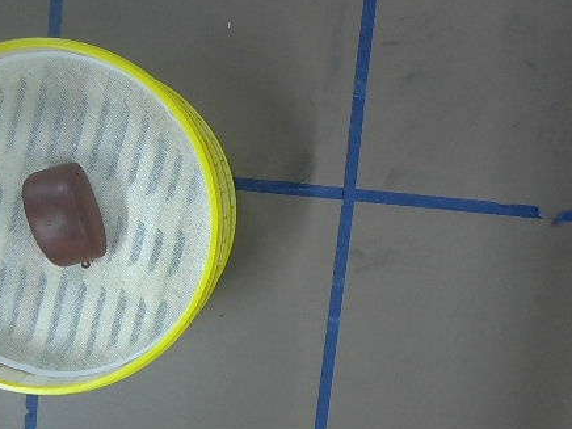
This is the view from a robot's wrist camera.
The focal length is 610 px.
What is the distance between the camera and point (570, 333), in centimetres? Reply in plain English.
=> Its depth is about 49.7 cm.
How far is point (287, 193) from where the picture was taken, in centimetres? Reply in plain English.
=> Maybe 48.5 cm.
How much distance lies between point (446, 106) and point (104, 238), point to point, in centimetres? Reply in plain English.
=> Roughly 27.8 cm in a straight line.
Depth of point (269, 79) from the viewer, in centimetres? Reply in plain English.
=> 47.7 cm.
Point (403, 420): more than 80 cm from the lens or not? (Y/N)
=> N
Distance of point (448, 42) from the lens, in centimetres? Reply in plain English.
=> Around 47.8 cm.
